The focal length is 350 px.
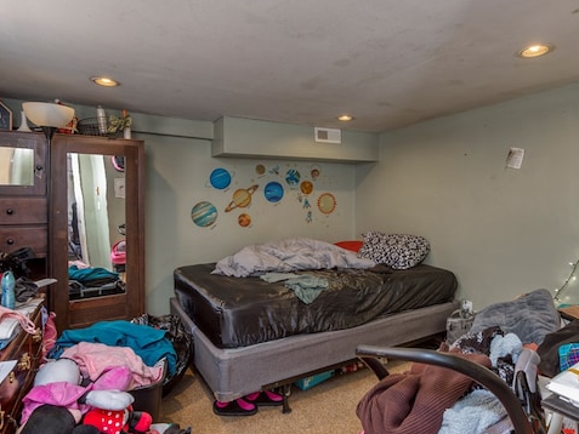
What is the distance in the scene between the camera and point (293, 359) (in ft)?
7.96

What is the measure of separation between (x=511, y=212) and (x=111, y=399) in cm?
287

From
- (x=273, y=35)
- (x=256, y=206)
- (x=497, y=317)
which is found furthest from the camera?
(x=256, y=206)

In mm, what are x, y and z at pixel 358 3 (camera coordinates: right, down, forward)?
(280, -859, 1348)

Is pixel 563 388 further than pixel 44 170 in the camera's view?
No

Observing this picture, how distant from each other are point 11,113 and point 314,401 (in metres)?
2.94

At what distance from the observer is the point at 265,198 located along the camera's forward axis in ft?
13.1

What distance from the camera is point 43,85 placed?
8.34ft

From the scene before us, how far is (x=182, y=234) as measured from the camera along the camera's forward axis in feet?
11.9

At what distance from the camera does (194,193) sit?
12.0 ft

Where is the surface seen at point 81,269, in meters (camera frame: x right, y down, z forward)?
(-1.55, 0.39, 2.80)

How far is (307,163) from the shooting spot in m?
4.20

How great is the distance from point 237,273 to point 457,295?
79.7 inches

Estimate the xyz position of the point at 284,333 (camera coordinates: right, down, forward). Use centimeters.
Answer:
(-2, 79, 242)

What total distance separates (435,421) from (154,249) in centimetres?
314

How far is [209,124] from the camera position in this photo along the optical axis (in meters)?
3.56

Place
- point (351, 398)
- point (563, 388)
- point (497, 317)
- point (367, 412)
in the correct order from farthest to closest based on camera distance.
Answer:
1. point (351, 398)
2. point (497, 317)
3. point (367, 412)
4. point (563, 388)

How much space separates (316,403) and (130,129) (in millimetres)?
2657

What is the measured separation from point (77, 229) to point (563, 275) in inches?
140

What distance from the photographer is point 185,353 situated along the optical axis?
2.65 meters

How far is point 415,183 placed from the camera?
3568mm

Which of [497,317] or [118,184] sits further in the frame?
[118,184]
